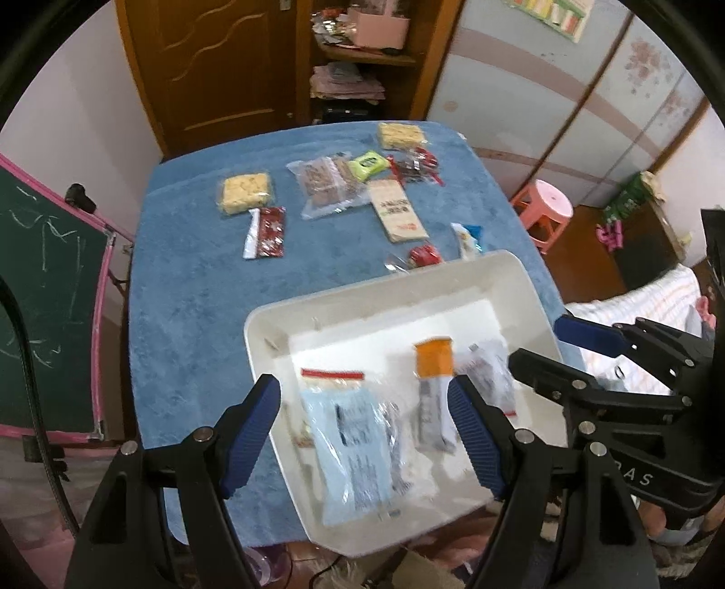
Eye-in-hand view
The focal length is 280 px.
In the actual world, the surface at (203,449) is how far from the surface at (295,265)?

about 30.2 cm

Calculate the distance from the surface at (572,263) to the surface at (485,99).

about 112.1 cm

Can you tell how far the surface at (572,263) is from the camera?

about 131.1 cm

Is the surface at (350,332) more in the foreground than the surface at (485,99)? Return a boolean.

true

